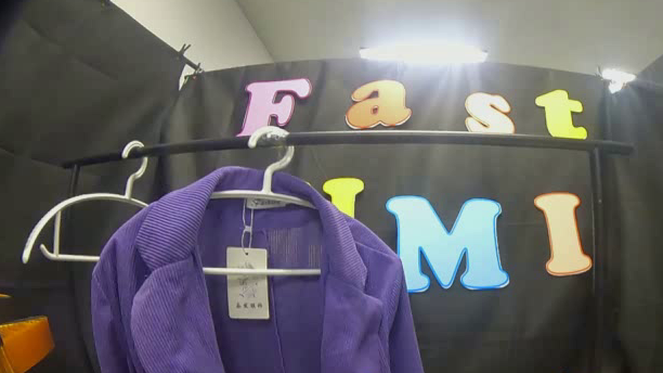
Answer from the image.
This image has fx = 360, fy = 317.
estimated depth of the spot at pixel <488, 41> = 244 centimetres
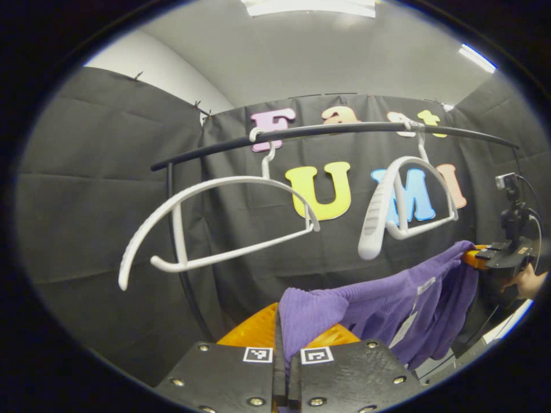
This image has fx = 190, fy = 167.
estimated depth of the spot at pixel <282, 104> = 104 centimetres
